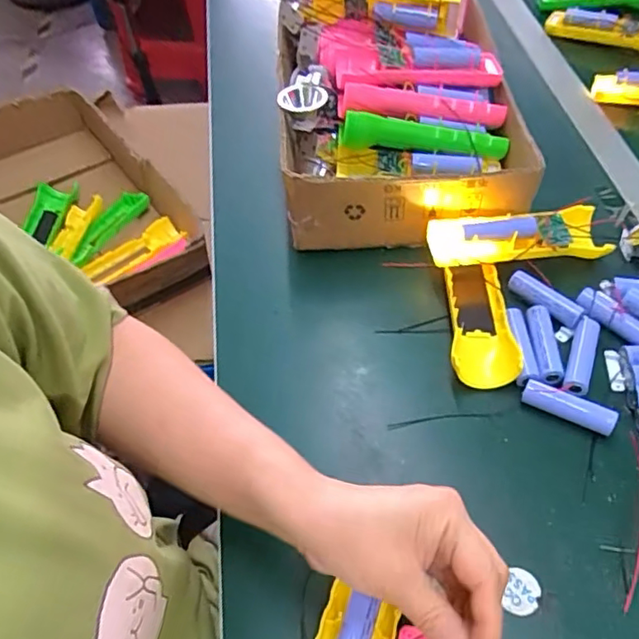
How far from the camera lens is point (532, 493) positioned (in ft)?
1.175

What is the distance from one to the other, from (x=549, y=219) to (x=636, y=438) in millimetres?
199

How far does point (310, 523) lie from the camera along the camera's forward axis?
0.881ft

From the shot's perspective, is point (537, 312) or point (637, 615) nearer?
point (637, 615)

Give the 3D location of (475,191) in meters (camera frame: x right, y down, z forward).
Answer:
(0.132, -0.103, 0.473)

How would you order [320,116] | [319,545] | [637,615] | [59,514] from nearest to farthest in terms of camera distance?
[59,514]
[319,545]
[637,615]
[320,116]

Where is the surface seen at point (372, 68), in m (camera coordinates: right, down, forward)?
(0.053, -0.226, 0.547)

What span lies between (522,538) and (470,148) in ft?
1.175

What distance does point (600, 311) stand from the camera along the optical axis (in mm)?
436

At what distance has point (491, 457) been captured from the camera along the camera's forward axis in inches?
15.01

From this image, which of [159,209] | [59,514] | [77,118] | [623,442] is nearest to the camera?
[59,514]

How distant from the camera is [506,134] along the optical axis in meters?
0.537

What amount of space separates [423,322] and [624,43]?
0.530m

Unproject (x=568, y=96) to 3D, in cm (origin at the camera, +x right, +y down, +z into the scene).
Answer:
(30.8, -26.8, 70.0)

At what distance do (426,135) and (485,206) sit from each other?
93mm

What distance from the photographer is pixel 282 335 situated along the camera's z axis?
1.546 ft

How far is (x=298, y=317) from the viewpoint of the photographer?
0.482m

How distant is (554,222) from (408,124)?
15.7 centimetres

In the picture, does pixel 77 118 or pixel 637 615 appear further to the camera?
pixel 77 118

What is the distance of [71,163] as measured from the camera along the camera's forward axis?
965 millimetres

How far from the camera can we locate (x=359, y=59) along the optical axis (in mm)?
564

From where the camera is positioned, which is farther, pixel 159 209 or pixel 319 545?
pixel 159 209

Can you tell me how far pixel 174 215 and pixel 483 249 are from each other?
1.618ft
